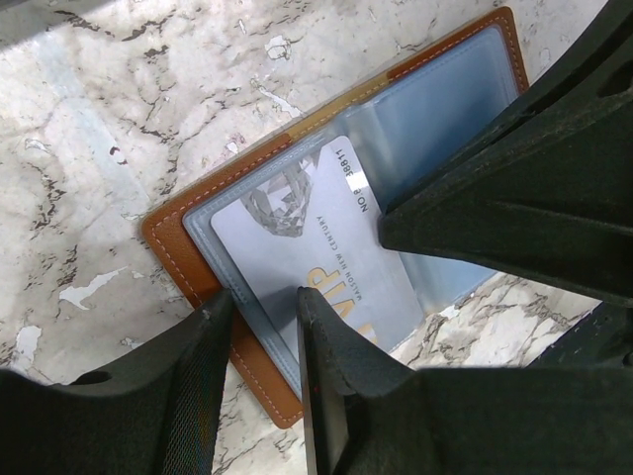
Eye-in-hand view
Is the spot at [606, 335] farther from the camera than the spot at [395, 429], or is it the other way around?
The farther one is the spot at [606, 335].
Estimate the distance from the camera to the spot at [81, 316].
It's roughly 13.0 cm from the lens.
At what distance from the camera does the spot at [265, 231] appear?
14.5 cm.
Is the spot at [110, 293] farther from the camera than the spot at [4, 135]?
yes
